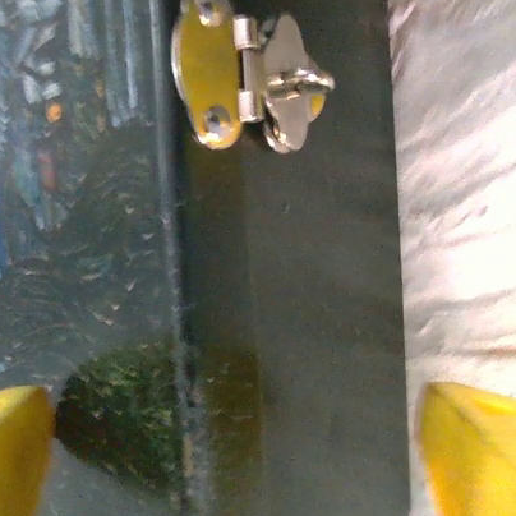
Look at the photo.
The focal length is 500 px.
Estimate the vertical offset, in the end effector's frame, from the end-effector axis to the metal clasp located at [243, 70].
Move 6 centimeters up.

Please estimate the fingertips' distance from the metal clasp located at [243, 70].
Close to 6 centimeters.

